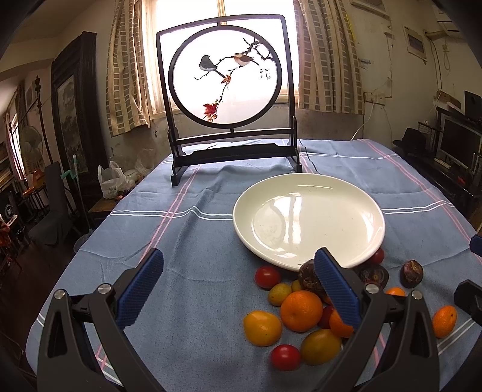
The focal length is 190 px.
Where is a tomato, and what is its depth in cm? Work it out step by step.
Position in the image: (267, 276)
Edges: (256, 284), (277, 269)
Size in the image = sqrt((277 - 256)**2 + (284 - 269)**2) = 26 px
Real size ~ 3.0 cm
Depth = focal length * real size / size in the image = 190 * 3.0 / 26 = 21.9 cm
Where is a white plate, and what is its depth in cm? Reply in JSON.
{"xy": [285, 216], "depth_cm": 31.4}
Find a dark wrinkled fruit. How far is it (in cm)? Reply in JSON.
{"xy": [374, 274], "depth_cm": 17.3}
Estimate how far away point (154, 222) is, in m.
0.344
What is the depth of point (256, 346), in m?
0.146
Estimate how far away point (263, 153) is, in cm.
51.2
